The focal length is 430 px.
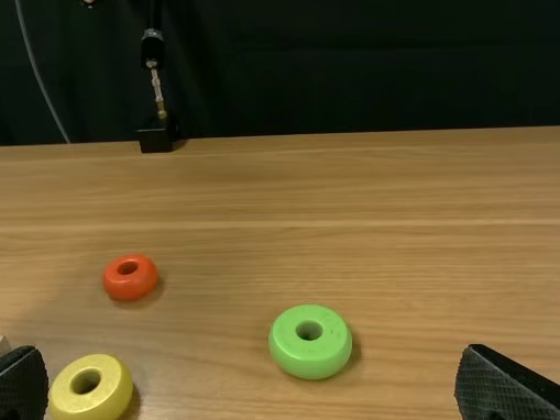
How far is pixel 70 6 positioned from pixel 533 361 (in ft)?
2.40

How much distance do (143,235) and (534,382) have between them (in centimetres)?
38.5

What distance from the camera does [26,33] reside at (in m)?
0.67

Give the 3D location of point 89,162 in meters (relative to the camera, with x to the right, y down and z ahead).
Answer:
(-0.266, -0.067, 0.580)

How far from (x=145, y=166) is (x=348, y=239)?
299 mm

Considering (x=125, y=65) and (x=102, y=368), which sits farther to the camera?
(x=125, y=65)

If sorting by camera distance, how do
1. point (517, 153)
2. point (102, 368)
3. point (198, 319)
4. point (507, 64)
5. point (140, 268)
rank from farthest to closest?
point (507, 64) > point (517, 153) > point (140, 268) > point (198, 319) > point (102, 368)

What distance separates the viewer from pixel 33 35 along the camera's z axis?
66.6cm

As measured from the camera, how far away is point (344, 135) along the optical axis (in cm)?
60.1

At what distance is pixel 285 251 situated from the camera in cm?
38.3

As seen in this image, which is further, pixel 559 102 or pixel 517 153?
pixel 559 102

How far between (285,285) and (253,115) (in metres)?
0.45

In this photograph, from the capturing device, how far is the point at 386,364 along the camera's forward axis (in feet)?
0.90

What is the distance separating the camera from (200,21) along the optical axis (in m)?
0.67

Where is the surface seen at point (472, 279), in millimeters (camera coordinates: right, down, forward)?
(148, 54, 339)

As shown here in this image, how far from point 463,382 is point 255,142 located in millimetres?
528

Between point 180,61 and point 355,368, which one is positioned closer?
point 355,368

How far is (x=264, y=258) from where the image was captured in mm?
374

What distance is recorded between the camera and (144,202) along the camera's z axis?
18.54 inches

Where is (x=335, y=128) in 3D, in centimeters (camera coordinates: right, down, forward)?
(9.2, -13.8, 73.1)

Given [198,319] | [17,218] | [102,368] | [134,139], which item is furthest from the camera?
[134,139]

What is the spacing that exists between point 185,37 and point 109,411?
0.60 metres

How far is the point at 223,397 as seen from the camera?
25.8 cm
